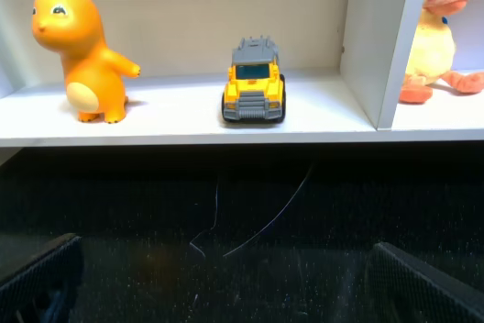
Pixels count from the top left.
Question: Treating the picture as a map oriented with south at the top, which is further south: the yellow toy truck or the yellow plush duck?
Answer: the yellow plush duck

Question: Would the yellow toy truck have a bigger row number than the yellow plush duck in an image array where row 0 is the top?
Answer: yes

Question: After a horizontal flip of the picture, which one should I tell a viewer is the leftmost, the yellow plush duck or the yellow toy truck?
Answer: the yellow plush duck

Question: If the yellow toy truck slides right in the image, does the sideways gap between it and the yellow plush duck get smaller?
Answer: yes

